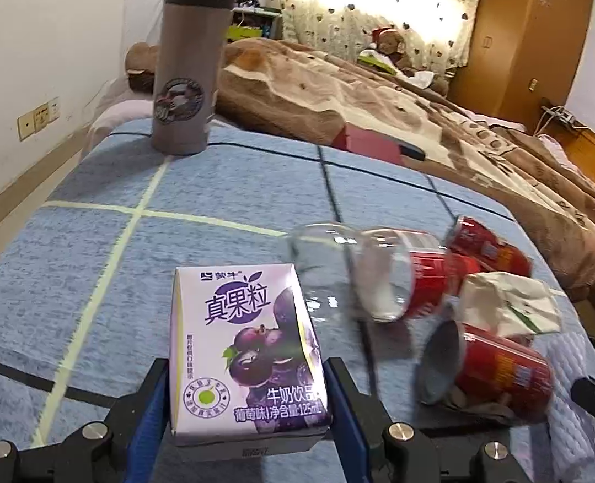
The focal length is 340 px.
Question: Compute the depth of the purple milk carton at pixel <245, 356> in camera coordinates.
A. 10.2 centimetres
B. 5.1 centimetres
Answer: A. 10.2 centimetres

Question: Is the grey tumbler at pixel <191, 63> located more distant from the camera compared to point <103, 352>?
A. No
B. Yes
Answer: B. Yes

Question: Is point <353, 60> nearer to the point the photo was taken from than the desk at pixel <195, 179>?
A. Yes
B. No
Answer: B. No

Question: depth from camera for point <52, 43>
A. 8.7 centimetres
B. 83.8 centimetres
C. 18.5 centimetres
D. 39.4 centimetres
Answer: B. 83.8 centimetres

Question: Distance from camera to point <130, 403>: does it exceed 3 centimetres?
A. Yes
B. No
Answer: A. Yes

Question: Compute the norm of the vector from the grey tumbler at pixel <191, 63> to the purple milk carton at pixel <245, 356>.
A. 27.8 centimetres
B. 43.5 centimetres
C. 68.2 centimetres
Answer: A. 27.8 centimetres

